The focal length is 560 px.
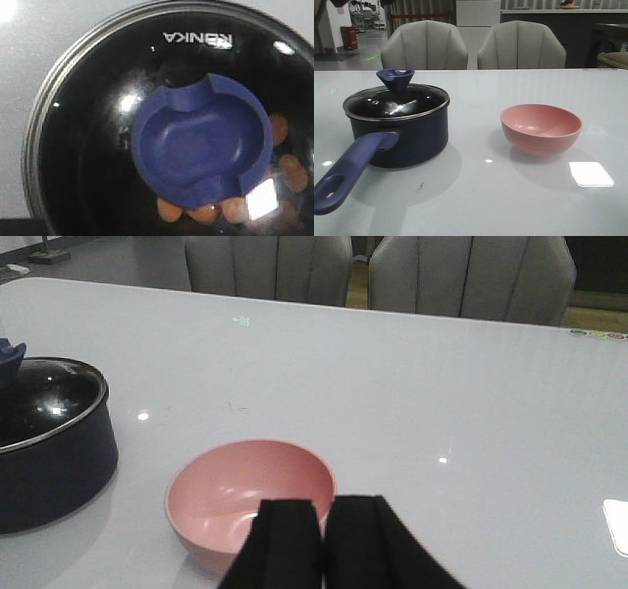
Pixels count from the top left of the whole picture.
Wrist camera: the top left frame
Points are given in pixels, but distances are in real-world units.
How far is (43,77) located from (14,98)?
2.3 cm

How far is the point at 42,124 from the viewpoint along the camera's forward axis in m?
0.297

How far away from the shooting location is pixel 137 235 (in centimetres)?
27.9

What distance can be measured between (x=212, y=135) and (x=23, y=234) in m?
0.152

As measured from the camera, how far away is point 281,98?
293mm

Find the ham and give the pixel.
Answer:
(227, 211)

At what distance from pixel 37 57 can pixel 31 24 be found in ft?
0.078

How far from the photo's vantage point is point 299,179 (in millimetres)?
282

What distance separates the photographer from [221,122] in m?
0.245

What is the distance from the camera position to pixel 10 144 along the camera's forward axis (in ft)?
1.242

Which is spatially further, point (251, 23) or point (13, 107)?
point (13, 107)

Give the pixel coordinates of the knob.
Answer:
(201,144)

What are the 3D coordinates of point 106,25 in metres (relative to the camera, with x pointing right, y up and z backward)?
(-0.026, 0.049, -0.302)

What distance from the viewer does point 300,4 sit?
39.1cm

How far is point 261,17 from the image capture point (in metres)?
0.299

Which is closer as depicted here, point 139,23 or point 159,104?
point 159,104

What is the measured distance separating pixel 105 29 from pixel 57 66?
3.2 cm

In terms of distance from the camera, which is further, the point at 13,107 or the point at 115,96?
the point at 13,107

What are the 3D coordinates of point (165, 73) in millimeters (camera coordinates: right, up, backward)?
(5, 23, -292)
